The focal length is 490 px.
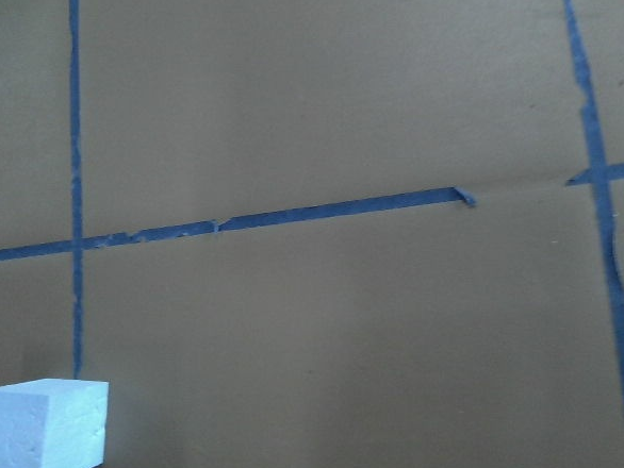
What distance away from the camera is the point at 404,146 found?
0.347 meters

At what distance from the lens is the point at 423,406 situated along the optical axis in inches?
12.73

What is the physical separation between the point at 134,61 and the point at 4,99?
137mm

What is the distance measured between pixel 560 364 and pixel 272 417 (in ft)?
0.640

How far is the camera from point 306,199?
36.2 centimetres

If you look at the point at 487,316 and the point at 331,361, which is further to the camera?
the point at 331,361

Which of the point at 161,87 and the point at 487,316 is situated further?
the point at 161,87

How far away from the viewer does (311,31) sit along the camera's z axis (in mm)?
378

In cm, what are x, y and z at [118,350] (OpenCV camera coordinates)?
(-15.2, 9.2, 39.0)

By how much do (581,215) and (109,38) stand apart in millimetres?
400

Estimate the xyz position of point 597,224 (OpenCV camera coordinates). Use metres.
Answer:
(0.181, -0.006, 0.308)

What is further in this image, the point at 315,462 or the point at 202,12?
the point at 202,12

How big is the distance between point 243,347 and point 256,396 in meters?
0.036

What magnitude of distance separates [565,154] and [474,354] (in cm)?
14.3

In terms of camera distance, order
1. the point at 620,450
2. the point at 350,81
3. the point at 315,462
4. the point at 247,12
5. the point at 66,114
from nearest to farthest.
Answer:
the point at 620,450
the point at 315,462
the point at 350,81
the point at 247,12
the point at 66,114

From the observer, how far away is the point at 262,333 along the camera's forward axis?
0.359 meters

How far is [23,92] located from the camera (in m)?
0.449

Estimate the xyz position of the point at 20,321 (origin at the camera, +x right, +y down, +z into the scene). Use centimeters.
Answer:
(-24.5, 7.4, 41.9)

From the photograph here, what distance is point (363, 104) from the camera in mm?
359

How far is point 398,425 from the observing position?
326 millimetres

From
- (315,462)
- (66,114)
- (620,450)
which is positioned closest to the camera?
(620,450)

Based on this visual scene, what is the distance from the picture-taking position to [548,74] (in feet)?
1.070

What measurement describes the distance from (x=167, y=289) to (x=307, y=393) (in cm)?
13.4
